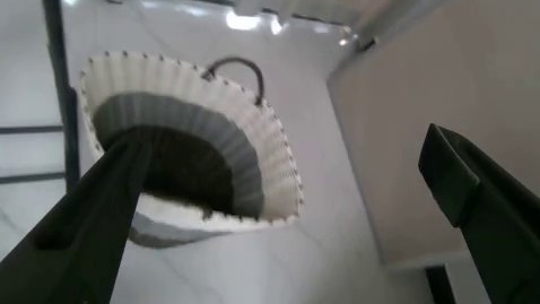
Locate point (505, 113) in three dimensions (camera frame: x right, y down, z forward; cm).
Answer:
(65.8, -10.7, 103.0)

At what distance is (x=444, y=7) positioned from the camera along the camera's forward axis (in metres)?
1.163

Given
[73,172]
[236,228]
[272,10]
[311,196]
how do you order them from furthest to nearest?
[272,10] → [311,196] → [73,172] → [236,228]

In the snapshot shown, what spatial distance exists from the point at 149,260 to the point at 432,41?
3.648ft

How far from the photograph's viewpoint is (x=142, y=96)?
2.948ft

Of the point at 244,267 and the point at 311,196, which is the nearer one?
the point at 244,267

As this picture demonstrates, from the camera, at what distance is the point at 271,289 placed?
117.0cm

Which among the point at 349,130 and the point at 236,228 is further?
the point at 349,130

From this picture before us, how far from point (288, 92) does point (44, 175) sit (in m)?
0.911

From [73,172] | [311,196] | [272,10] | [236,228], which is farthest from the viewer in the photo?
[272,10]

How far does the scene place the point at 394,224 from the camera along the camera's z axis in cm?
133.8

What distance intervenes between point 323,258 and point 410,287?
0.393m

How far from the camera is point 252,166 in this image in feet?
3.200

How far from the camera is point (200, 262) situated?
43.51 inches

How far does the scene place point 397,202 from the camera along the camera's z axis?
132.9 centimetres

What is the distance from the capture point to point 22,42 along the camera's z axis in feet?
3.625

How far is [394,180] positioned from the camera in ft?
4.361

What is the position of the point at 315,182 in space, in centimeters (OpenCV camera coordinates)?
(17.3, 11.4, 138.8)

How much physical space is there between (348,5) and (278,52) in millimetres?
409

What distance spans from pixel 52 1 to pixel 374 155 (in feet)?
3.798

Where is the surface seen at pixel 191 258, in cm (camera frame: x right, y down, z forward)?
(-23.4, 31.8, 109.7)

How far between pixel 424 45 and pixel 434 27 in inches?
2.45

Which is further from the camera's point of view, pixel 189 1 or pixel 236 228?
pixel 189 1
